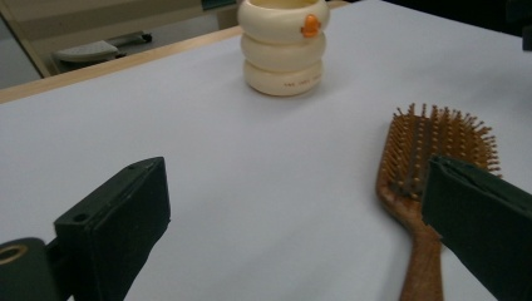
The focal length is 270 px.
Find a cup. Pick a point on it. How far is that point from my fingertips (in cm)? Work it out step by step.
Where the fingertips would meet: at (289, 168), depth ≈ 11.4 cm
Cup: at (282, 24), depth ≈ 27.3 cm
Forward = object depth - fingertip depth = 27.3 - 11.4 = 15.9 cm
Right of the fingertips ≈ 0.7 cm
Down from the fingertips ≈ -13.4 cm
Straight-line distance = √(forward² + right² + down²) = √(15.9² + 0.7² + (-13.4)²) = 20.8 cm
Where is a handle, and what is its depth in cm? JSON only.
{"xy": [422, 285], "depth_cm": 16.2}
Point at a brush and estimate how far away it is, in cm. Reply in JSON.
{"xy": [444, 132], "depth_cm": 24.4}
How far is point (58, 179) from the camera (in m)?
0.248
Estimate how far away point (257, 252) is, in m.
0.193
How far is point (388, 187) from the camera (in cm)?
21.3
